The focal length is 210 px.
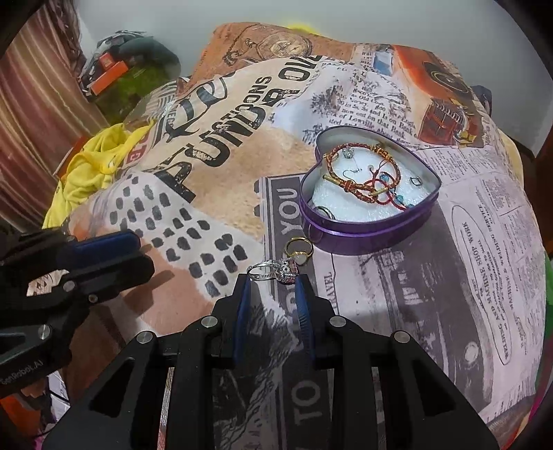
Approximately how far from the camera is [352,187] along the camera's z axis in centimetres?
12.6

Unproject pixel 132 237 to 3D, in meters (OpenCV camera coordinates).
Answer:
(-0.085, 0.005, 0.112)

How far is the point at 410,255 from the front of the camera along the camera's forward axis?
11.7 cm

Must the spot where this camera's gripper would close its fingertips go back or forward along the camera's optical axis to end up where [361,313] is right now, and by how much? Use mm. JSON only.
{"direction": "back", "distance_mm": 24}

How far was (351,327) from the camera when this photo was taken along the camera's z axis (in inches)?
2.83

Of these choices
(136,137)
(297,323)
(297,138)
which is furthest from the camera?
(136,137)

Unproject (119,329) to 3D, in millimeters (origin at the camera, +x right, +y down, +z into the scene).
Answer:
(-87, 58, 90)

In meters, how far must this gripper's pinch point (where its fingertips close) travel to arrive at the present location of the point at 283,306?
0.01

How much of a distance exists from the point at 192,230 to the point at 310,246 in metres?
0.08

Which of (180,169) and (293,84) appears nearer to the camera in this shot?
(180,169)

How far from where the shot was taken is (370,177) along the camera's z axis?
134 millimetres

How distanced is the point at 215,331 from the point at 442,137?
10.95 inches

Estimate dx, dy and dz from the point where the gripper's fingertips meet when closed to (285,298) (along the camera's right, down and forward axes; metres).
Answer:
(0.008, 0.004, -0.008)

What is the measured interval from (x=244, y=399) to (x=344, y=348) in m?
0.07

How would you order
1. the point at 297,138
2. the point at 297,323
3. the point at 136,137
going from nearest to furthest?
the point at 297,323, the point at 297,138, the point at 136,137

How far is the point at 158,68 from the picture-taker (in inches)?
42.64

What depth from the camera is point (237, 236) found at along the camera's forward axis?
0.14 m

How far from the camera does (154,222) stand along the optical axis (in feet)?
0.47

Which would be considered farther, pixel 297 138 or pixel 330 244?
pixel 297 138

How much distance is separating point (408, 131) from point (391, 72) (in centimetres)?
32.5

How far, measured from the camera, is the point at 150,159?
0.20 m

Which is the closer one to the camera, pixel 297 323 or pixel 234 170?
pixel 297 323

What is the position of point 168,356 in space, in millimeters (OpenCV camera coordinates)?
(-37, 47, 62)

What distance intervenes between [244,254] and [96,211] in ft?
0.43

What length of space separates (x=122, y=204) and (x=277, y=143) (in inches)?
5.64

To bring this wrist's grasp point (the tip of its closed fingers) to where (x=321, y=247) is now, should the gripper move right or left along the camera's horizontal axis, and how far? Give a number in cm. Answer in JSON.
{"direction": "right", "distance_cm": 3.2}

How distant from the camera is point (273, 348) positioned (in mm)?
105
